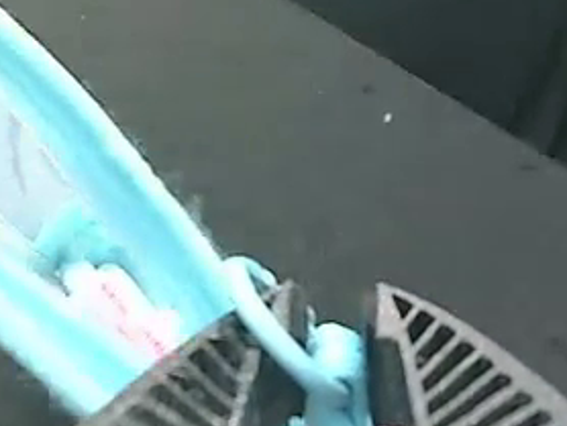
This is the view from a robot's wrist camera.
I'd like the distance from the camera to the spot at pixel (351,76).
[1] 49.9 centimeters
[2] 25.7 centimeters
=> [1]
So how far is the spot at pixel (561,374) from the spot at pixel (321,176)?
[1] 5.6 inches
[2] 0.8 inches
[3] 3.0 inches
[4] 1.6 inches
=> [1]
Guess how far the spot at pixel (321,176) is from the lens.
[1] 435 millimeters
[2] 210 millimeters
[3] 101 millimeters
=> [1]
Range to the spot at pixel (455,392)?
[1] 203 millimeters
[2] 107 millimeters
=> [2]
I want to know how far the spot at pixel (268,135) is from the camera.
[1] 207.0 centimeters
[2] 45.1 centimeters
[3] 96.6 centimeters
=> [2]
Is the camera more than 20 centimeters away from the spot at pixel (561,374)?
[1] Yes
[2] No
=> [1]
